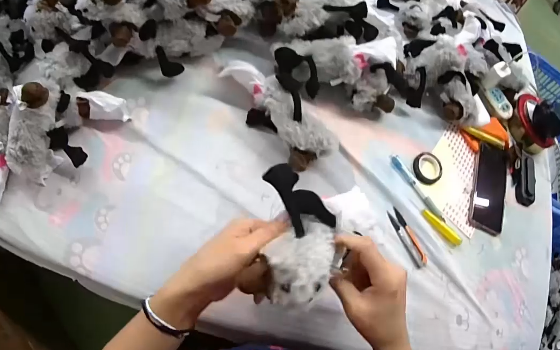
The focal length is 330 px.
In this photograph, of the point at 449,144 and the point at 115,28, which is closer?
the point at 115,28

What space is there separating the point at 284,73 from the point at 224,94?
0.117 metres

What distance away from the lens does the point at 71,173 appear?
430mm

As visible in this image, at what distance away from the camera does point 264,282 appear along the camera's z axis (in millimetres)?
269

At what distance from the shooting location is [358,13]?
48.4 cm

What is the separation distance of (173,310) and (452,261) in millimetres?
424

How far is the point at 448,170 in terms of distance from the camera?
1.724 ft

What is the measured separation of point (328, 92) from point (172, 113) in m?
0.255

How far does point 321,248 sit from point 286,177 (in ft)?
0.243

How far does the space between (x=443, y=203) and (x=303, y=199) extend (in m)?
0.323

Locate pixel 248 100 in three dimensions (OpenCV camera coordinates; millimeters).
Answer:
(-50, -119, 515)

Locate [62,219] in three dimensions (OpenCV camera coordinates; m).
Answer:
(-0.319, 0.062, 0.405)

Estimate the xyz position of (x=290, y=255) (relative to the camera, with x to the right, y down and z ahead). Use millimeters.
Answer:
(9, 67, 269)

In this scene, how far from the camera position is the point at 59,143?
1.441ft

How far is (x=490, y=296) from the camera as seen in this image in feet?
1.502

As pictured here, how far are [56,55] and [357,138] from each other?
0.502 metres

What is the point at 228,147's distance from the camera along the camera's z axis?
0.483 metres

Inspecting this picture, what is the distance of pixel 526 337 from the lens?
17.13 inches

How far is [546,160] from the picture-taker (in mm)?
591
